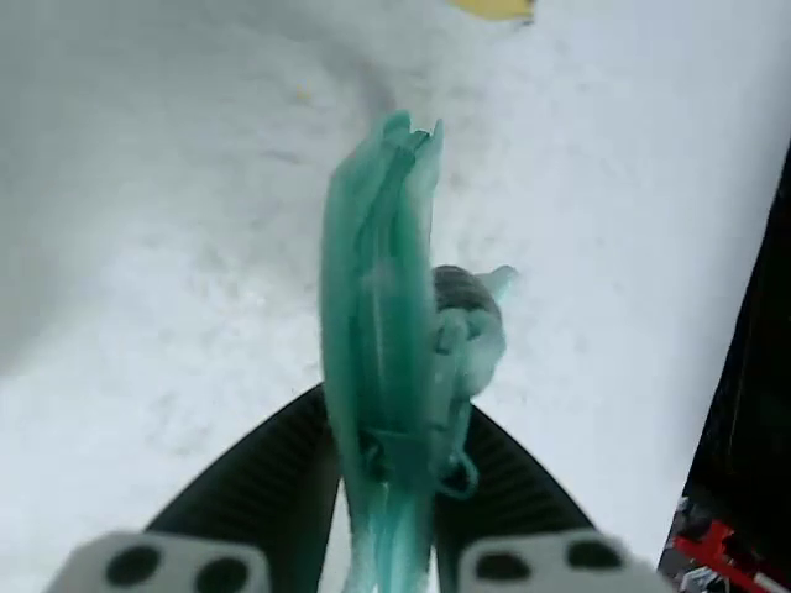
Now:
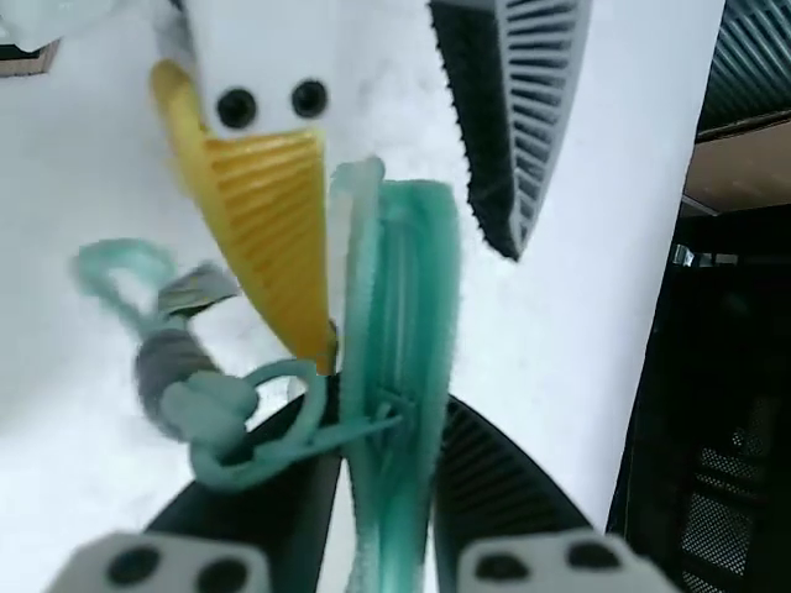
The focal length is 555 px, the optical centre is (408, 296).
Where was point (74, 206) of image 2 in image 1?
[89, 50]
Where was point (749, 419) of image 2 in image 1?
out of view
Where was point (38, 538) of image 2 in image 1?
[119, 409]
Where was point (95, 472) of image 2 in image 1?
[166, 348]
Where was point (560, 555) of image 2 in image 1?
on the gripper
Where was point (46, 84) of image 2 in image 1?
out of view
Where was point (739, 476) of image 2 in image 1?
out of view
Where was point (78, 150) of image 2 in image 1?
out of view
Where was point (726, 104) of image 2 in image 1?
out of view
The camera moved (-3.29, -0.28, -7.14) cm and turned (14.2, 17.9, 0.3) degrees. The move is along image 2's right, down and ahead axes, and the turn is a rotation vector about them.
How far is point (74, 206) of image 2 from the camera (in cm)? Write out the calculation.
Match in image 1: (89, 50)
Lens distortion: small
Corrected for the turn = (89, 50) rotated by (-14.2, -17.9, -0.3) degrees = (-158, 161)
Parallax in x = -158 - 74 = -232 px
Pixels from centre = -158 - 408 = -566 px
Depth = (focal length · move right - pixels from centre · move ahead) / parallax = (555 · (-3.29) - (-566) · (-7.14)) / (-232) = (-1825.95 - 4041.24) / (-232) = -5867.19 / (-232) = 25.3 cm
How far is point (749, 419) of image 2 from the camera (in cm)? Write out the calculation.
Match in image 1: out of view, so can't triangulate
Estimated depth ≈ 53.5 cm
